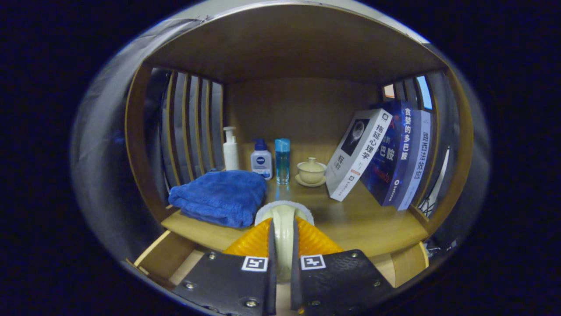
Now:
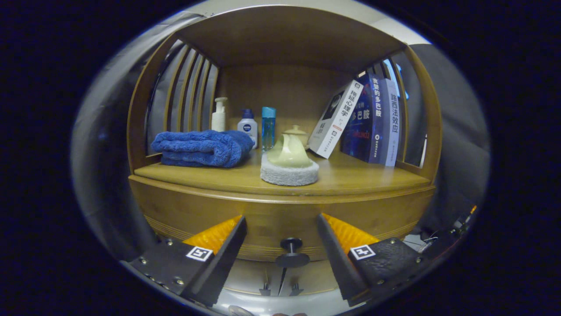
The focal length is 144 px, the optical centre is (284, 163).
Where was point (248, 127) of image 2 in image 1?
[261, 160]
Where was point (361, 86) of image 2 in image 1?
[389, 116]
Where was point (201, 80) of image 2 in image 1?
[202, 109]
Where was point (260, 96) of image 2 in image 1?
[272, 116]
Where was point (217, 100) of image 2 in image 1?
[226, 129]
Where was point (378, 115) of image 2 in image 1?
[404, 158]
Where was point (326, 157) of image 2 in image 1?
[340, 200]
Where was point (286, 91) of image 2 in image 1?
[302, 110]
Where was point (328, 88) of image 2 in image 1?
[350, 105]
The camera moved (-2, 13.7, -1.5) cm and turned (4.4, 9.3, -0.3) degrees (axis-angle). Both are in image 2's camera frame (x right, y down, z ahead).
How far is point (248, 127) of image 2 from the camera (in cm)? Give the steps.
Match in image 1: (261, 160)
Lens distortion: too large to triangulate
Depth ≈ 39.7 cm
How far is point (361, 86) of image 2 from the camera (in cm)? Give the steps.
Match in image 1: (389, 116)
Lens distortion: too large to triangulate
Depth ≈ 27.9 cm
